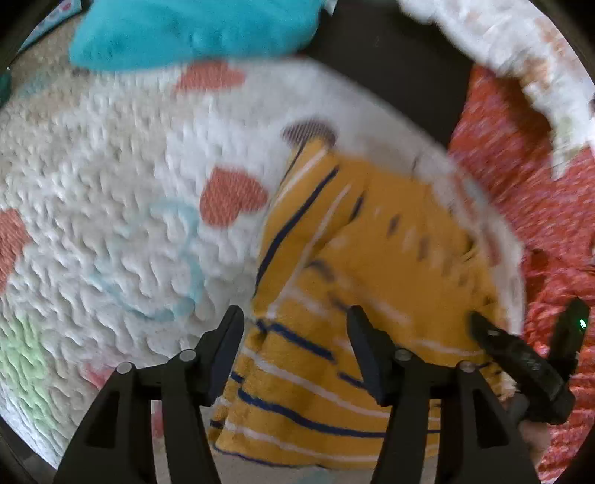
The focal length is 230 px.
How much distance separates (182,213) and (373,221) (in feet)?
0.544

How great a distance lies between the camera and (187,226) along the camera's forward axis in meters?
0.165

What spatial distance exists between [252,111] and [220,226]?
143 mm

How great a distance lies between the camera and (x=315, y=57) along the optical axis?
0.300m

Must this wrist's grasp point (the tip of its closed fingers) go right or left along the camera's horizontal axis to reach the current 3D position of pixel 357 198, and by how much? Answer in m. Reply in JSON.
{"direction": "right", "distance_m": 0.058}

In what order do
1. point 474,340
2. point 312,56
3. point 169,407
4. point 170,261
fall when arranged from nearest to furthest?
point 169,407 → point 170,261 → point 474,340 → point 312,56

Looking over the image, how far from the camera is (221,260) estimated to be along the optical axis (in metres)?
0.167

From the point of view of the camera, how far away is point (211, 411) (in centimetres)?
12.5

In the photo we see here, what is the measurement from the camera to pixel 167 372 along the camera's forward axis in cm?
6.2

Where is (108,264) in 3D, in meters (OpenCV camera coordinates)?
(-0.142, 0.010, 0.130)

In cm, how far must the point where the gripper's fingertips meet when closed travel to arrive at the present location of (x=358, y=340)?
4.6

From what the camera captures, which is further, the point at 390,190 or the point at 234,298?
the point at 390,190

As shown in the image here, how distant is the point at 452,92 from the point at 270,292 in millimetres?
449

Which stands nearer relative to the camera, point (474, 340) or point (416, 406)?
point (416, 406)

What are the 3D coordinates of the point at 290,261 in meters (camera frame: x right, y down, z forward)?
(-0.004, 0.007, 0.153)

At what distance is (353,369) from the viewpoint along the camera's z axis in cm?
14.2

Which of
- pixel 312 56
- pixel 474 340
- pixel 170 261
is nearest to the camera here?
pixel 170 261

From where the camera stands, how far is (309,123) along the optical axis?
24.0 cm

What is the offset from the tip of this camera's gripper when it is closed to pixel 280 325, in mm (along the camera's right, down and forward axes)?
(-9, 11, 5)

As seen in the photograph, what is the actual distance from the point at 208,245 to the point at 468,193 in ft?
1.526

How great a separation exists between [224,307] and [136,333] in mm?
70

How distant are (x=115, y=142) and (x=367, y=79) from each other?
399mm

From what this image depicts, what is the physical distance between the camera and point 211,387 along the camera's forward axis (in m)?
0.063

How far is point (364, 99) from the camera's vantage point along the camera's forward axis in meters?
0.313

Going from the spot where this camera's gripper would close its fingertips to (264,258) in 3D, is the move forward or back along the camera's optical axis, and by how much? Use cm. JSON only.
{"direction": "forward", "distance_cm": 2.2}

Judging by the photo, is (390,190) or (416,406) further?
(390,190)

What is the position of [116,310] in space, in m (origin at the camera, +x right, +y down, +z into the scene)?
(-0.129, 0.043, 0.123)
